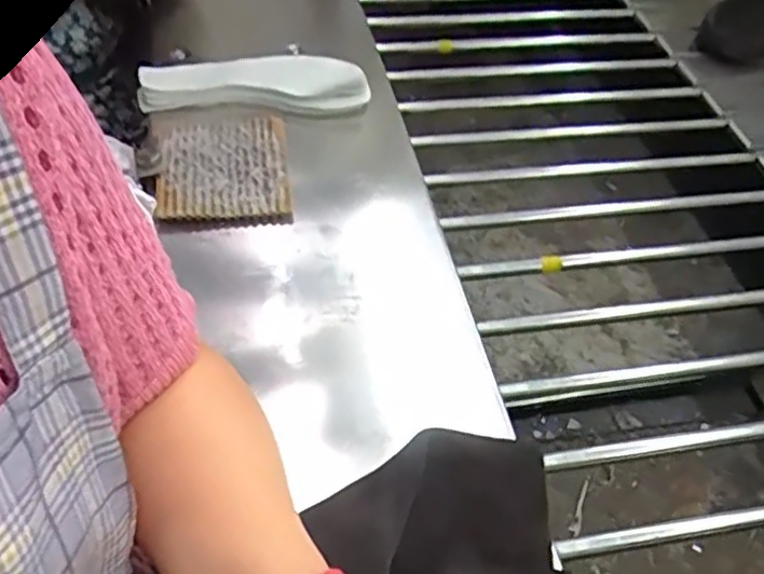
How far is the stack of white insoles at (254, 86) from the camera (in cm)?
72.7
